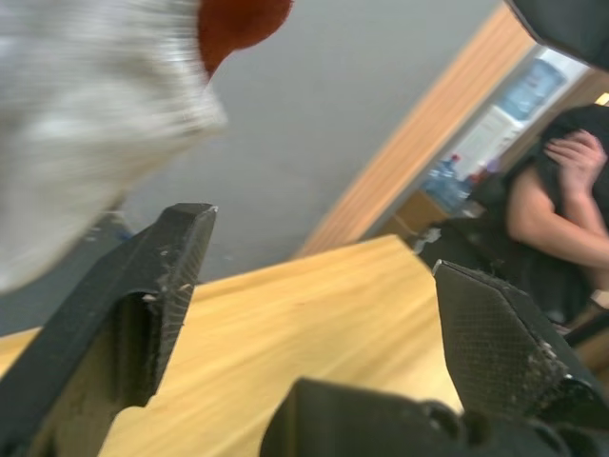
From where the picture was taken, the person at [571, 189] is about 84.7 cm away.
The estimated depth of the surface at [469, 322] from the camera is 8.6 cm.
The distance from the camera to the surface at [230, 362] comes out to 25.3 cm.
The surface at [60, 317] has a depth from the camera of 6.0 cm.
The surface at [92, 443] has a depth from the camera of 6.4 cm.
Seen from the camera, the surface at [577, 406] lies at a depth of 6.0 cm.
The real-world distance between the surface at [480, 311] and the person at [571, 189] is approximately 96.0 cm.
